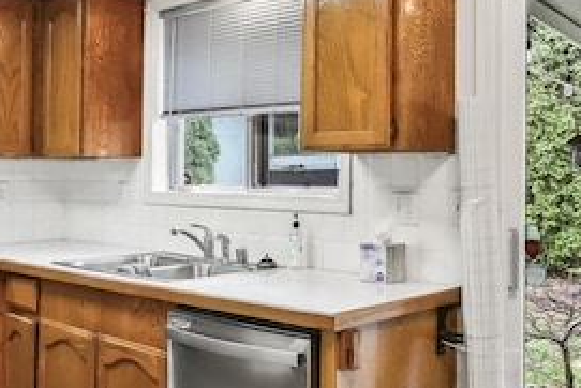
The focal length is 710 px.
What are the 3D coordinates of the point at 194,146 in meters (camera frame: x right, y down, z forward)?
(-0.48, -0.25, 3.78)

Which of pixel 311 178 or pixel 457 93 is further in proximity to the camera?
pixel 311 178

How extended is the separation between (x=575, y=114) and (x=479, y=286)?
67 centimetres

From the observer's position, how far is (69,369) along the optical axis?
3013 millimetres

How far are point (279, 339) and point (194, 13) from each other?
2.10m

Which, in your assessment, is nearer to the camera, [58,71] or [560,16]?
[560,16]

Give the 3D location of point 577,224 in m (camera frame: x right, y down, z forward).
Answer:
(0.99, 0.10, 2.34)

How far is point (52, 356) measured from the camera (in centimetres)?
311

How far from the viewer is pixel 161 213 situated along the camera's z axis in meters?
3.76

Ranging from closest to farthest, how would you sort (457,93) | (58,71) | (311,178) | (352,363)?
1. (352,363)
2. (457,93)
3. (311,178)
4. (58,71)

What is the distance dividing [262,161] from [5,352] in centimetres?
144

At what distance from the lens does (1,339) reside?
3439 mm

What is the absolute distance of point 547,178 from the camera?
241 cm

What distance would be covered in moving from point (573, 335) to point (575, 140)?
2.20ft

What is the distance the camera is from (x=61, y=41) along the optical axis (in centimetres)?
383

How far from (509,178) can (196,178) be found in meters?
1.81

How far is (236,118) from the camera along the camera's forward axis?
3516 millimetres

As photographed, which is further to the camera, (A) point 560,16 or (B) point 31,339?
(B) point 31,339

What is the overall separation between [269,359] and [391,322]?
0.40 metres

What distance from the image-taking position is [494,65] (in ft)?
7.99

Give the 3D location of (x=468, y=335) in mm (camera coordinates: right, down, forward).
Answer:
(593, 468, 2318)

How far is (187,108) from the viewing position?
3.71 meters

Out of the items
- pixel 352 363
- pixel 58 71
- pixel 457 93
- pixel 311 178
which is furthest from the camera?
pixel 58 71
